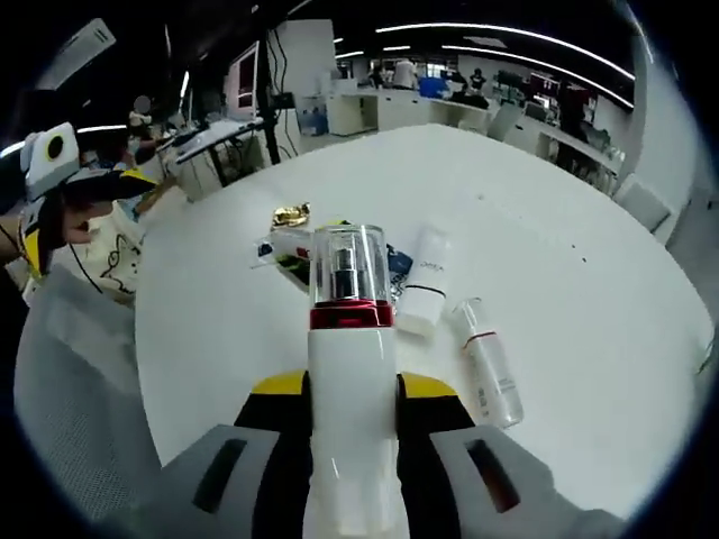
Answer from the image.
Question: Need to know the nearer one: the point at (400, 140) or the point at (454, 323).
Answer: the point at (454, 323)

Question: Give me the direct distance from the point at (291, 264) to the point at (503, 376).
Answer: ~0.260 m

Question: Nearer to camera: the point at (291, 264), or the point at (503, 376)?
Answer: the point at (503, 376)

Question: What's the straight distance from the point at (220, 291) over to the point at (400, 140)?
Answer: ~0.671 m

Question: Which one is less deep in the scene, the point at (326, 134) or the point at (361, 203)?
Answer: the point at (361, 203)

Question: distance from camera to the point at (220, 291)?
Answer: ~0.272 m

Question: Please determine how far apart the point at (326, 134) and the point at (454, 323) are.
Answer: ~4.107 m

